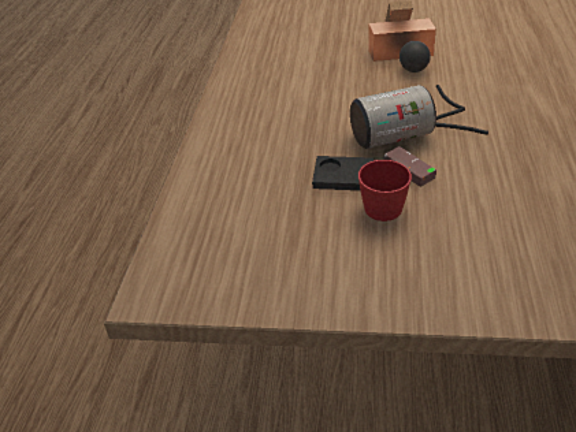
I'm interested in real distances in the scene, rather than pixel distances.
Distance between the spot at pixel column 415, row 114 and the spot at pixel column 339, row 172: 14.0 cm
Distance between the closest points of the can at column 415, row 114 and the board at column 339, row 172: 2.0 cm
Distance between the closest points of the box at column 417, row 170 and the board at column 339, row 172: 1.5 cm
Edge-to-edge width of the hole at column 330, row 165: 3.0 cm
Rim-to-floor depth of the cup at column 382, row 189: 5.0 cm
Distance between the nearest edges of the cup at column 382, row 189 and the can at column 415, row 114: 7.8 cm
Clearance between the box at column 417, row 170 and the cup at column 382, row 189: 4.0 cm
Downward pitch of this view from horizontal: 42 deg
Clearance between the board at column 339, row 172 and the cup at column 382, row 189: 1.1 cm
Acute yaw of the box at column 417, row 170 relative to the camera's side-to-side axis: 53 deg
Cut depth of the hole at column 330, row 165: 0.7 cm
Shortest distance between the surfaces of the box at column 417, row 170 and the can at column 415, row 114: 1.2 cm
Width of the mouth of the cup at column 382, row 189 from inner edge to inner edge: 6.3 cm
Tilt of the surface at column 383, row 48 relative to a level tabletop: 90 deg
